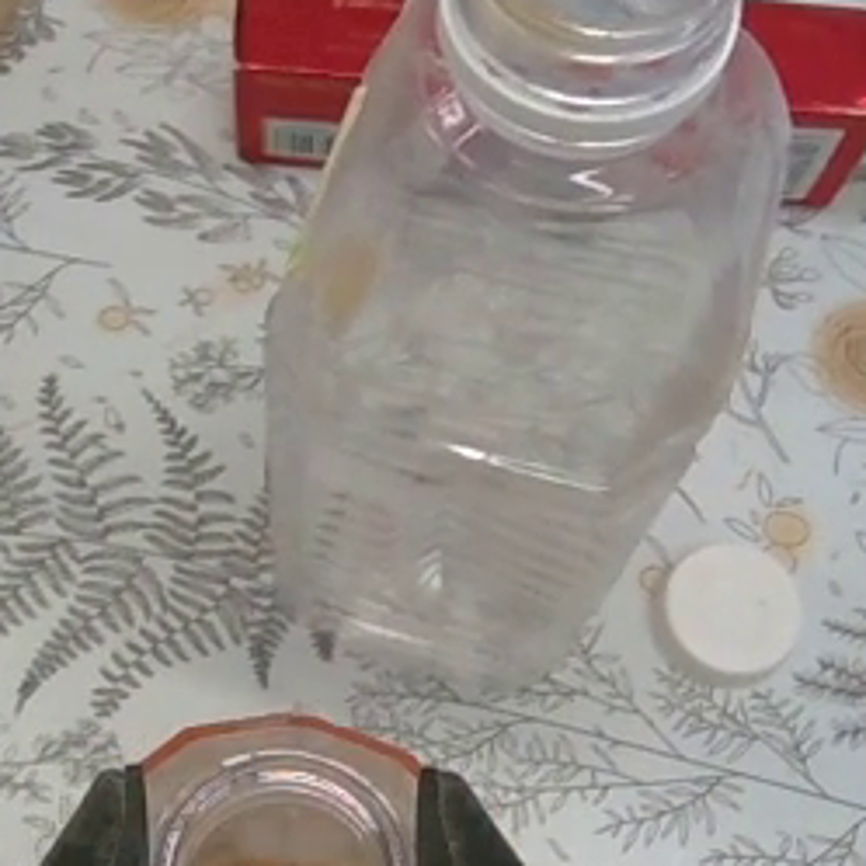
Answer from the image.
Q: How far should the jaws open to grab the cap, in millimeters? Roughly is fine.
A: 40 mm
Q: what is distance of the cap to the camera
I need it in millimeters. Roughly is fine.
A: 384 mm
